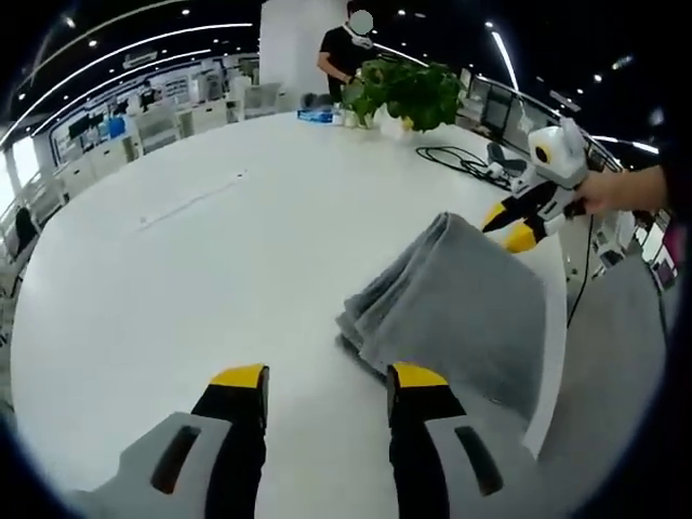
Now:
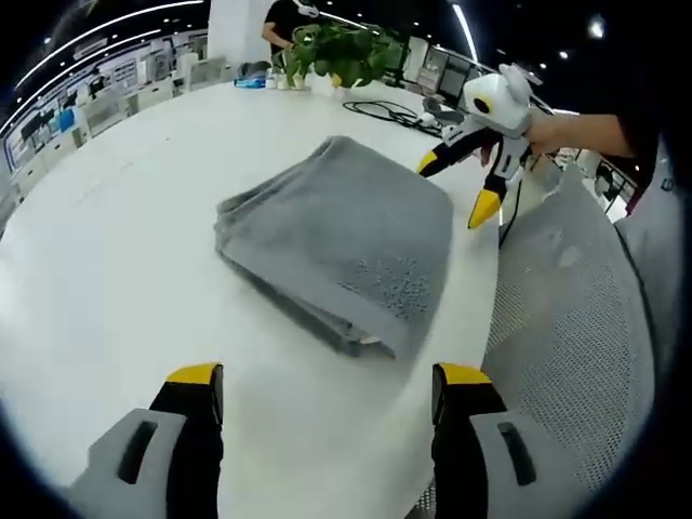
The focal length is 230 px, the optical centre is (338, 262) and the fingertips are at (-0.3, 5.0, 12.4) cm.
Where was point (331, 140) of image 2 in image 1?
[446, 221]
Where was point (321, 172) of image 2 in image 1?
[444, 259]
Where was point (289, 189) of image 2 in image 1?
[418, 282]
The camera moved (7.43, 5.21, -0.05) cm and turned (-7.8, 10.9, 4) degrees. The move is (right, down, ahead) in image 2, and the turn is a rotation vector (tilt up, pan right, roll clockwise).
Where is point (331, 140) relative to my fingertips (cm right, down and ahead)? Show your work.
In image 1: (446, 221)
Lens distortion: too large to triangulate
Depth ≈ 22.9 cm
Right of the camera ≈ -0.7 cm
Down from the camera ≈ -13.6 cm
Offset = (right, down, depth) − fingertips = (-0.7, -13.6, 22.9) − (-0.3, 5.0, 12.4) = (-0.4, -18.6, 10.5) cm
Between the fingers? no
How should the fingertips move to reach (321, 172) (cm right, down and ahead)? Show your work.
In image 1: (444, 259)
Lens distortion: too large to triangulate
Depth ≈ 20.6 cm
Right of the camera ≈ -1.6 cm
Down from the camera ≈ -8.6 cm
Offset = (right, down, depth) − fingertips = (-1.6, -8.6, 20.6) − (-0.3, 5.0, 12.4) = (-1.3, -13.6, 8.2) cm
Between the fingers? no
